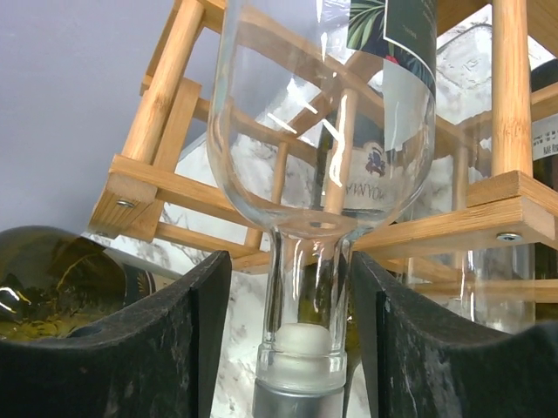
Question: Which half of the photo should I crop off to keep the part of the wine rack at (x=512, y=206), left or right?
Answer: left

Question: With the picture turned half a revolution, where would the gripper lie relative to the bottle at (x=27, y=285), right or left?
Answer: left

